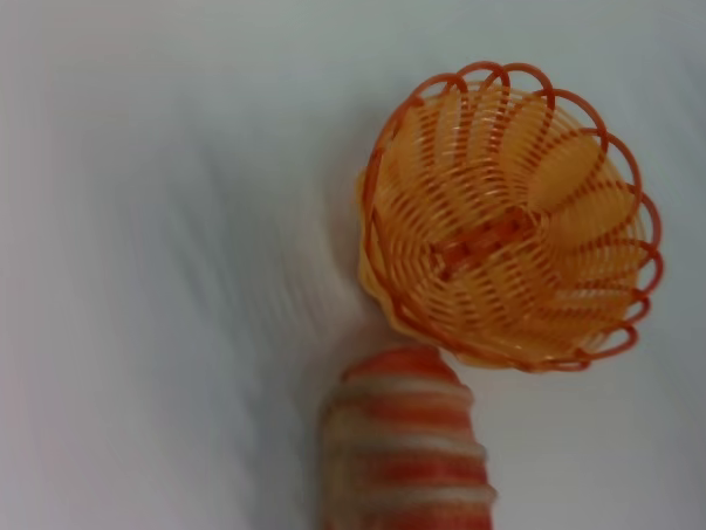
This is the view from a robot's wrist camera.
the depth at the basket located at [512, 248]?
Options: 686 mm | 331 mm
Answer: 331 mm
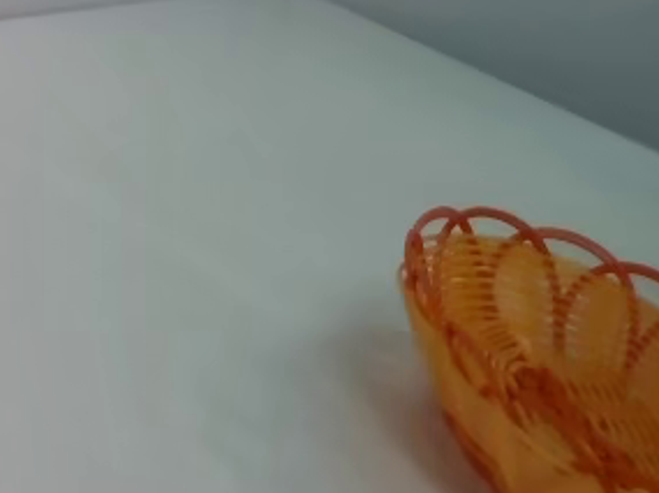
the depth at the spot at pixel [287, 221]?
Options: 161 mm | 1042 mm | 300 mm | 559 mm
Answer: 559 mm
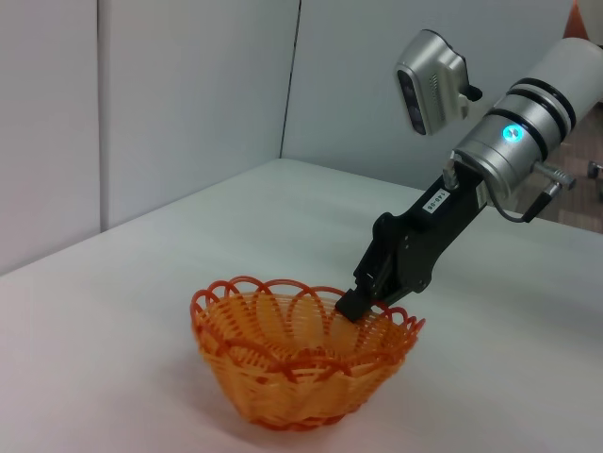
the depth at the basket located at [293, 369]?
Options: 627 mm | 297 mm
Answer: 297 mm
